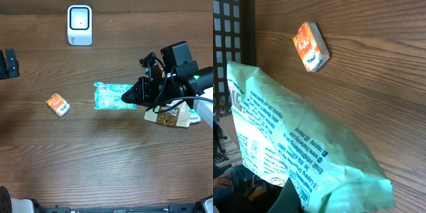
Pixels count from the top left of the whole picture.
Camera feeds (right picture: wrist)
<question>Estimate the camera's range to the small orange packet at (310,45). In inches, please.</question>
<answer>12.8 in.</answer>
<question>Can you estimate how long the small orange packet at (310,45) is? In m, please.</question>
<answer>0.084 m.</answer>
